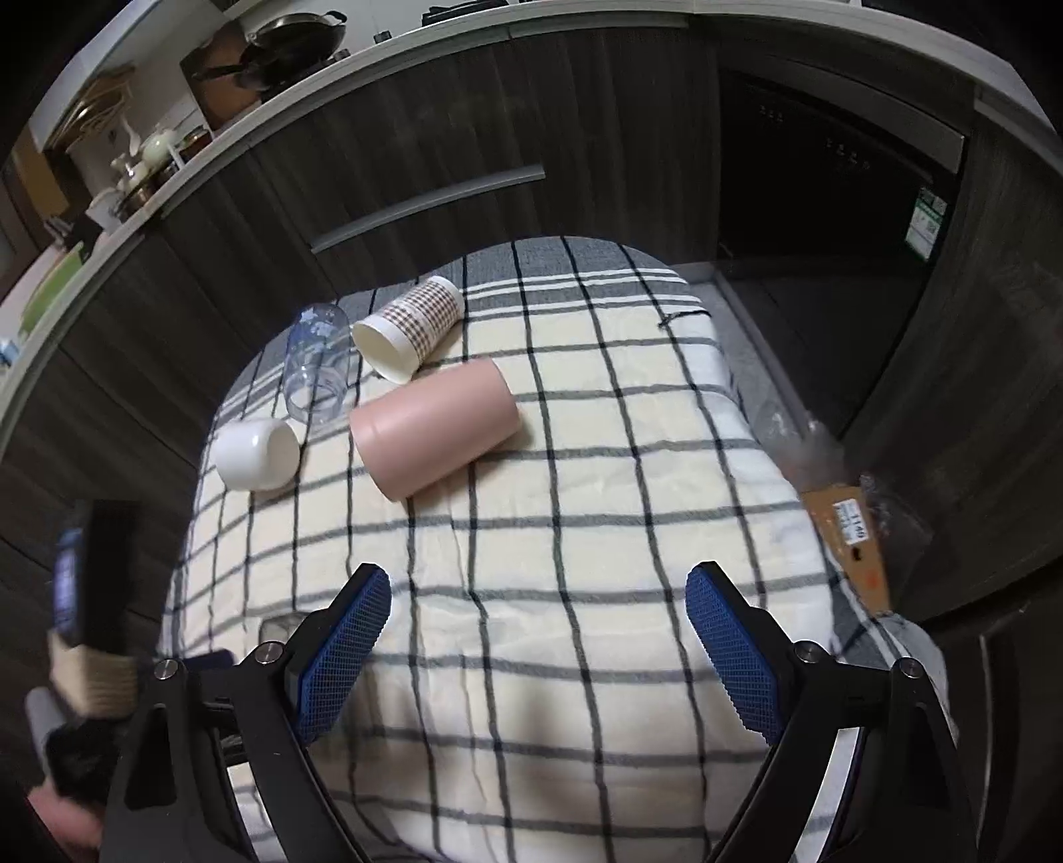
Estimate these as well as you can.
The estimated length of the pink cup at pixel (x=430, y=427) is 4.1 in.
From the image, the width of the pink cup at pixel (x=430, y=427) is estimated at 2.6 in.
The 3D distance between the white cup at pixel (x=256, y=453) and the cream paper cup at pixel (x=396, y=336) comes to 6.1 in.
